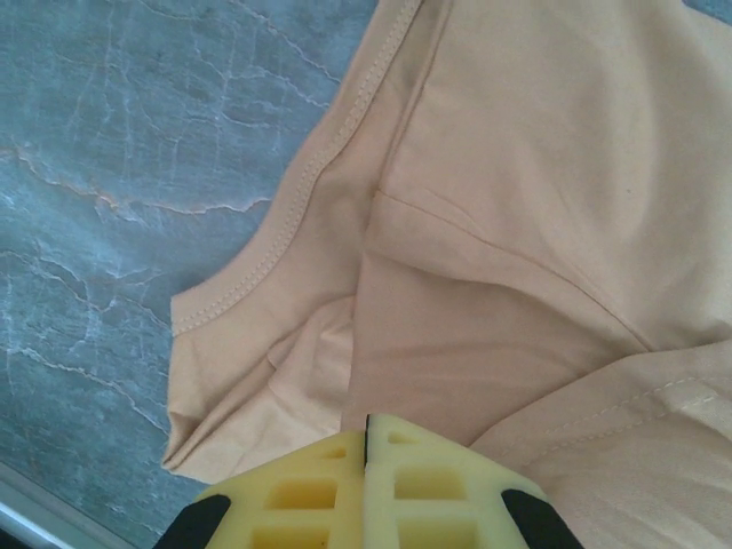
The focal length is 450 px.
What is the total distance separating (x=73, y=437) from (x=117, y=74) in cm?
14.7

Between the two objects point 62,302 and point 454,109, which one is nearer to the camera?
point 454,109

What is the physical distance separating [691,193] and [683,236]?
0.047 feet

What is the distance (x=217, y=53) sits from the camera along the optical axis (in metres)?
0.161

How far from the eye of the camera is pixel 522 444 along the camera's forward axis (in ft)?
0.543

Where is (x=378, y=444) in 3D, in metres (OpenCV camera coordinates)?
(0.003, 0.028, 0.075)

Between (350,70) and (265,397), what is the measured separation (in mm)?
123

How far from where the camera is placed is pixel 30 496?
19.2 cm

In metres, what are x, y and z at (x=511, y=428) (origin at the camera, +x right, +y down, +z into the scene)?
(0.056, 0.056, 0.164)

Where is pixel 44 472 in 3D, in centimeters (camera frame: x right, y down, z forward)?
(-13.5, 8.4, 19.0)

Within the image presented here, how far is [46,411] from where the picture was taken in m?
0.186

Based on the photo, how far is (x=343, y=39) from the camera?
15.7 cm

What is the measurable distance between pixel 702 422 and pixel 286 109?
185 millimetres

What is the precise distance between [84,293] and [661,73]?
22.5 centimetres

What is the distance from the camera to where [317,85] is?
160 millimetres

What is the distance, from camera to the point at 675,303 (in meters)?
0.154

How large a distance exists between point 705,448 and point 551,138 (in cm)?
12.2

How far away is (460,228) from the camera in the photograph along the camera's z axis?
0.157 meters

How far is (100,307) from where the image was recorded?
0.178 metres

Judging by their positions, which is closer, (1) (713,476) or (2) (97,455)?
(1) (713,476)
